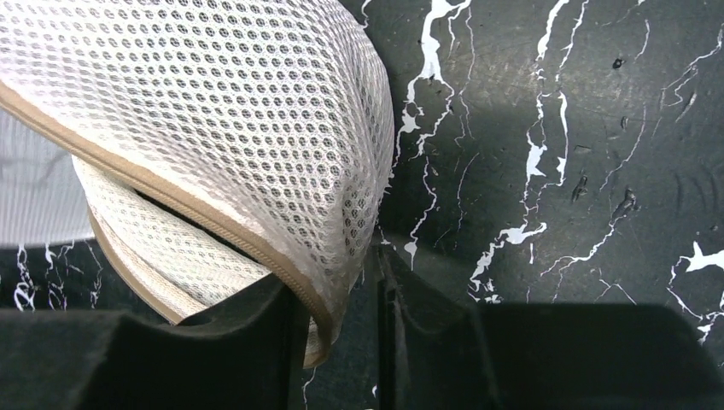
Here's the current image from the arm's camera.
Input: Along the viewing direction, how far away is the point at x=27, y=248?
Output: Estimated at 32.3 cm.
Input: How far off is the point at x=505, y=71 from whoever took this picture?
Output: 17.6 cm.
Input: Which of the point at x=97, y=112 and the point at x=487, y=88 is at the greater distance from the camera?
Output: Looks like the point at x=487, y=88.
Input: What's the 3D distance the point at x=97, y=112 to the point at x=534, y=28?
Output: Somewhere around 17.7 cm.
